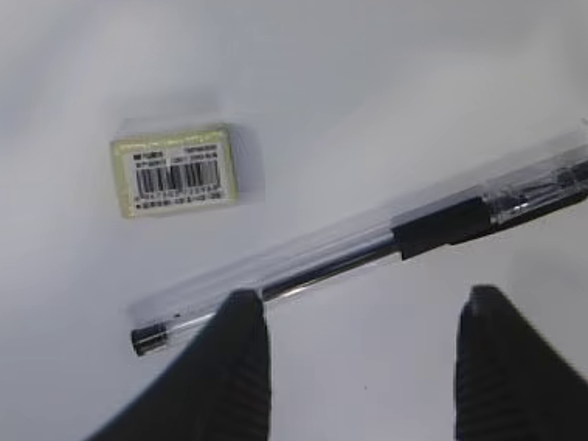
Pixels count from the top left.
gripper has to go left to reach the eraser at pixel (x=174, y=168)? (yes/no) yes
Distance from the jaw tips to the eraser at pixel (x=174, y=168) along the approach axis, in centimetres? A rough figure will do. 9
